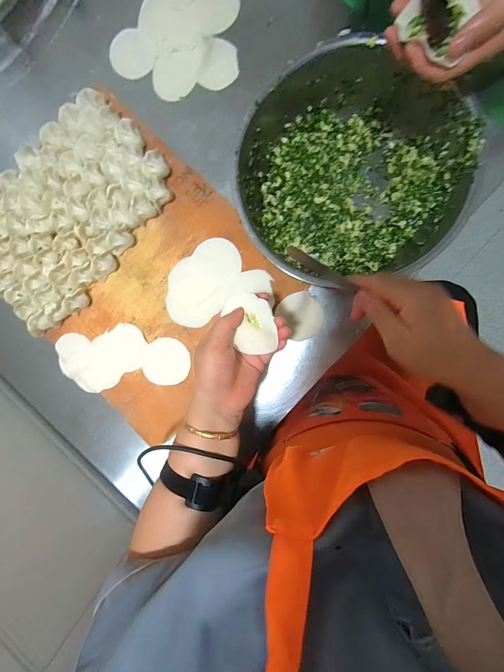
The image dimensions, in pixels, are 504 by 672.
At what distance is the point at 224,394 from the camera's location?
315 mm

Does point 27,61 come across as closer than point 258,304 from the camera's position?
No

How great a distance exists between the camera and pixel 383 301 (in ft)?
0.873

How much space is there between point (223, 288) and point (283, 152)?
21.1 cm

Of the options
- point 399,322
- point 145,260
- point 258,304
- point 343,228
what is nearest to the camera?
point 399,322

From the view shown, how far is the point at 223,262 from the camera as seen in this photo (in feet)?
1.424

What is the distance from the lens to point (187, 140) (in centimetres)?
44.0

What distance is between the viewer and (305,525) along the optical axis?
21.0 centimetres

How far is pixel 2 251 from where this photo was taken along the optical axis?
449 mm

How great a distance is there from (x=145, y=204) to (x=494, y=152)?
1577mm

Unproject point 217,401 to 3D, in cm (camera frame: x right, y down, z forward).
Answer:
(-3.8, 7.2, 31.3)

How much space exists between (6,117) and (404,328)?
687mm

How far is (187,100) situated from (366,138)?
0.914ft

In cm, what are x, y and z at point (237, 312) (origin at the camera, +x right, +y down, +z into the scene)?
(-1.7, -2.7, 32.7)

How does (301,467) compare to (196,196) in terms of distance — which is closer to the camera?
(301,467)

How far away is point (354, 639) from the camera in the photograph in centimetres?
16.3

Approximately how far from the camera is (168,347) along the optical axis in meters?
0.449

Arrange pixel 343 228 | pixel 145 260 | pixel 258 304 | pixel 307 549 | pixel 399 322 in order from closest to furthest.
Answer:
pixel 307 549 → pixel 399 322 → pixel 258 304 → pixel 343 228 → pixel 145 260

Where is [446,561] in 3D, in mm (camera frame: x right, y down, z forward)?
(109, 126, 158)

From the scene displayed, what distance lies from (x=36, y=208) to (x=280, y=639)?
57.6 centimetres

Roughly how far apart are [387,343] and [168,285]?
1.072 feet

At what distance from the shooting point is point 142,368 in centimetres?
45.4

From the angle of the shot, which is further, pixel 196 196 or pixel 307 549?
pixel 196 196
